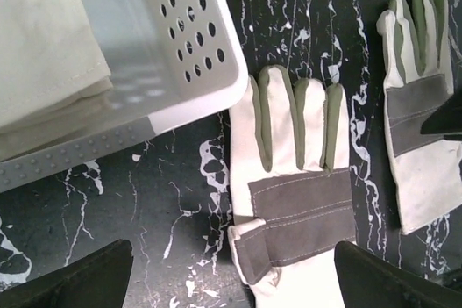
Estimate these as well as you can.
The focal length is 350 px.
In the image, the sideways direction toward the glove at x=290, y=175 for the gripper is right.
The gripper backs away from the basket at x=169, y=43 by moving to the right.
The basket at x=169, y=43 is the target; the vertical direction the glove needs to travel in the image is up.
